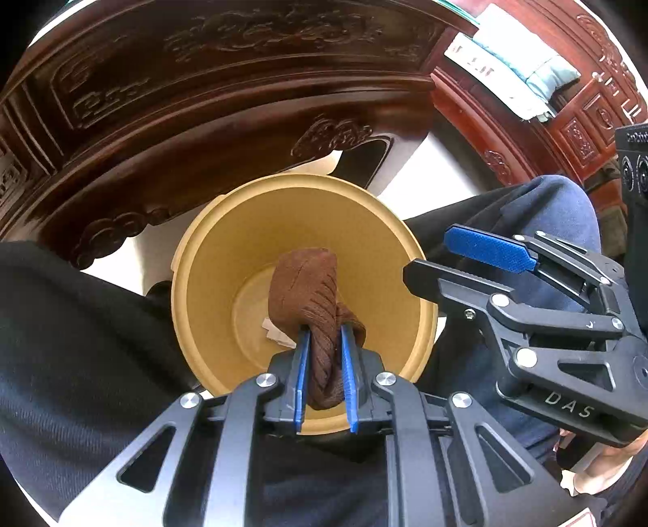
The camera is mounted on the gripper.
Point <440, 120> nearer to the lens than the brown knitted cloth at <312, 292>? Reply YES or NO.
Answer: NO
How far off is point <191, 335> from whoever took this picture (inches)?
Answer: 7.9 in
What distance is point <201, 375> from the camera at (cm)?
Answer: 18.7 cm
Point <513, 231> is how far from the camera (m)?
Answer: 0.192 m
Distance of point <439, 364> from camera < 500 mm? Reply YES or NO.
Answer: YES
